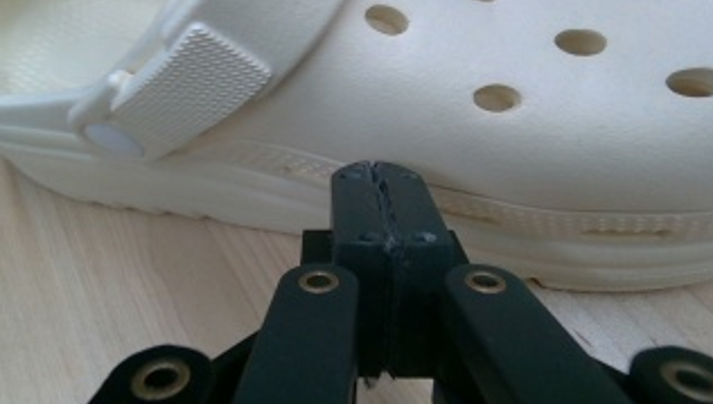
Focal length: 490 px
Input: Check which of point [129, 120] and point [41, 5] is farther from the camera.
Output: point [41, 5]
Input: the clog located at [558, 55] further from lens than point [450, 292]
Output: yep
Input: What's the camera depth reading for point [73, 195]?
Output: 0.176m
